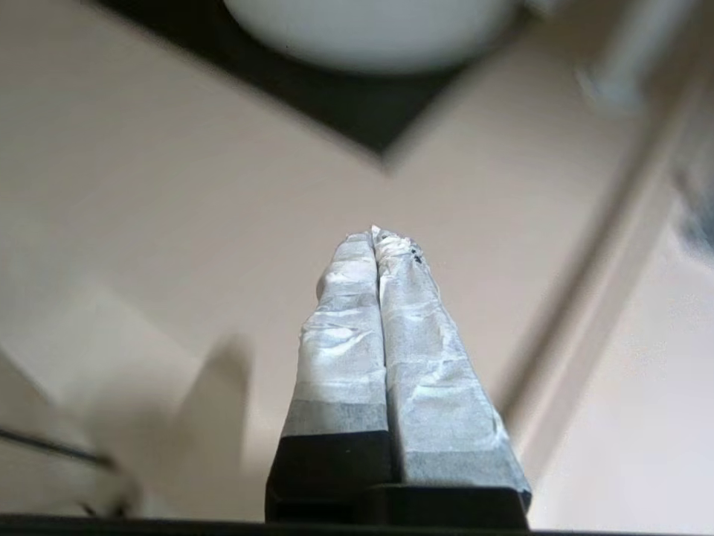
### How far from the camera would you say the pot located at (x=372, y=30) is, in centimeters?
39.3 centimeters

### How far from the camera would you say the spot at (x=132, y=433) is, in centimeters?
26.8 centimeters

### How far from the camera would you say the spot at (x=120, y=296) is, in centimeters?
31.1 centimeters

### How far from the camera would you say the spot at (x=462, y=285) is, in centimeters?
32.8 centimeters

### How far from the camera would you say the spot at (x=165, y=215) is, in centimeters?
34.6 centimeters

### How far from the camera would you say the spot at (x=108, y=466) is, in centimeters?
25.9 centimeters

